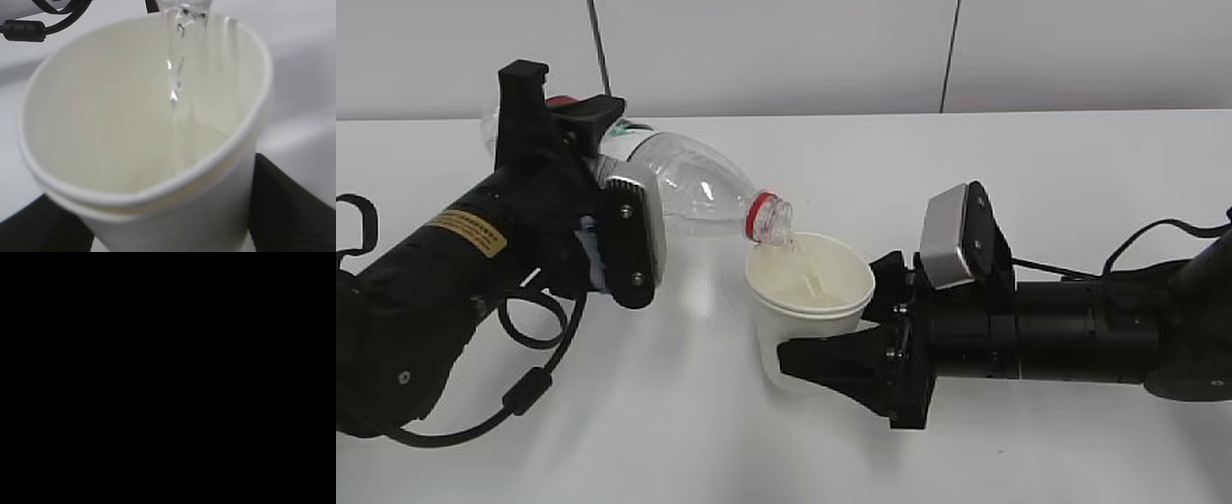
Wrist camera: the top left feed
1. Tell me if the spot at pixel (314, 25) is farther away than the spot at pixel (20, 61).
nope
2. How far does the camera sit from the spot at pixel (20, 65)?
47.5 cm
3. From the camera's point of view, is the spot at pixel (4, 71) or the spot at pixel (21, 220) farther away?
the spot at pixel (4, 71)
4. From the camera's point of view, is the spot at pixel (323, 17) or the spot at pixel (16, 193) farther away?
the spot at pixel (323, 17)
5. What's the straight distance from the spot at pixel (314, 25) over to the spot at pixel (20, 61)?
44.5 cm
